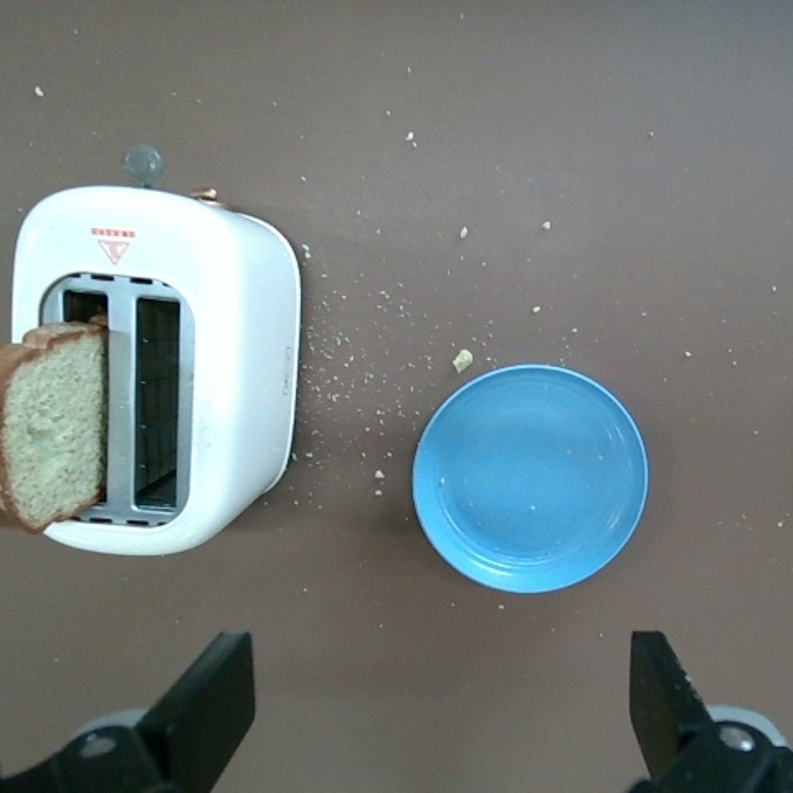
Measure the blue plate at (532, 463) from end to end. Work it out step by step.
True span ≈ 19.8 cm
Endpoints: (413, 479), (646, 479)
Span in the image = 646 - 413 = 233 px
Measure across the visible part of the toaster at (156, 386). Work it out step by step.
True span ≈ 21.5 cm
Endpoints: (156, 190), (156, 554)
Span in the image = 554 - 190 = 364 px
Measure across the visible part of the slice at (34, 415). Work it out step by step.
True span ≈ 10.6 cm
Endpoints: (34, 329), (34, 531)
Span in the image = 531 - 329 = 202 px
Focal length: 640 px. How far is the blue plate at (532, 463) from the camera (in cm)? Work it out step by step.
Depth = focal length * true span / span in the image = 640 * 19.8 / 233 = 54.4 cm
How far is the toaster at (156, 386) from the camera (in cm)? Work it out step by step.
Depth = focal length * true span / span in the image = 640 * 21.5 / 364 = 37.8 cm
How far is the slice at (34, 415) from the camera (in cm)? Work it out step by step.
Depth = focal length * true span / span in the image = 640 * 10.6 / 202 = 33.6 cm
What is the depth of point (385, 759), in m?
0.599
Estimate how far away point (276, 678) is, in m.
0.580
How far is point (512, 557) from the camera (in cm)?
56.5
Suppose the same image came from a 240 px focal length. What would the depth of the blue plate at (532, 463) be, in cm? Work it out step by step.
Depth = focal length * true span / span in the image = 240 * 19.8 / 233 = 20.4 cm
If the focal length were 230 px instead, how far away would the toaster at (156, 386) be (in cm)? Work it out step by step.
Depth = focal length * true span / span in the image = 230 * 21.5 / 364 = 13.6 cm
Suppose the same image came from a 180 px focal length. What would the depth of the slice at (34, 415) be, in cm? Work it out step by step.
Depth = focal length * true span / span in the image = 180 * 10.6 / 202 = 9.4 cm
